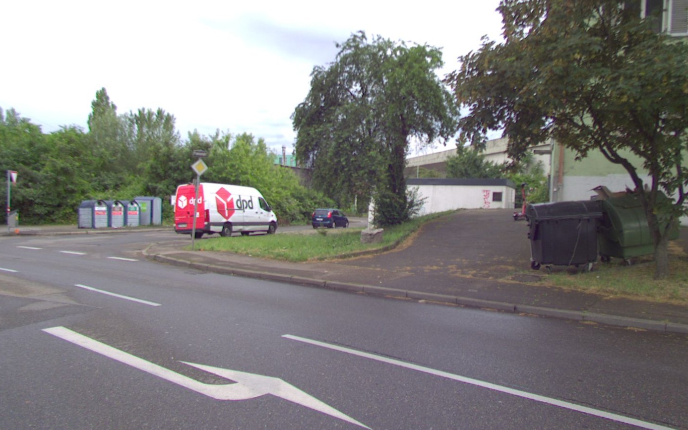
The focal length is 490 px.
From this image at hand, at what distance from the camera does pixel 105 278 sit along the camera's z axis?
36.8 ft

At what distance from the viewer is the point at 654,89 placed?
24.7 feet

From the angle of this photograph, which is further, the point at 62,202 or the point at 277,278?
the point at 62,202

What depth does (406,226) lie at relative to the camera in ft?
56.5

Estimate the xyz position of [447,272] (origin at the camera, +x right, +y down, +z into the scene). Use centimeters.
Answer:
(232, 125, 1104)

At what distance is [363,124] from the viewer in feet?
55.0

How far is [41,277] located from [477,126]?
9.86 m

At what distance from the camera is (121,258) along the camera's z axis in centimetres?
1580

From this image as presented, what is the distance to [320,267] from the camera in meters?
12.1

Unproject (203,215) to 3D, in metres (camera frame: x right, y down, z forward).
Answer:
(-6.37, 0.05, 22.59)

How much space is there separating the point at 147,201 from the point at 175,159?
17.8ft

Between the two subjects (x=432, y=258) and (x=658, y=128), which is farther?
(x=432, y=258)

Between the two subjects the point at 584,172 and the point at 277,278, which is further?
the point at 584,172

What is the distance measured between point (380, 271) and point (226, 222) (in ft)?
46.6

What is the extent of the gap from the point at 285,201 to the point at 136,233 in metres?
17.0

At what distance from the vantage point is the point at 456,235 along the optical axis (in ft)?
49.1

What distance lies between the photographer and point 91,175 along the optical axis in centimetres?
3843

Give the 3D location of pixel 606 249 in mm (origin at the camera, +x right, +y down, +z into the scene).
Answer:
(5572, 713, 10445)

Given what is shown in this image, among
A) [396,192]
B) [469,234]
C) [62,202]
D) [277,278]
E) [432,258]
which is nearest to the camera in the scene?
[277,278]

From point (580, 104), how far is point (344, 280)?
5952 millimetres

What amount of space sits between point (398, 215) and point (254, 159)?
985 inches

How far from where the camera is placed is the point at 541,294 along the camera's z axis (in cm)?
847

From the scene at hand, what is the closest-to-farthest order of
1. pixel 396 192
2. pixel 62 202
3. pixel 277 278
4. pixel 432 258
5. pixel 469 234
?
pixel 277 278 → pixel 432 258 → pixel 469 234 → pixel 396 192 → pixel 62 202
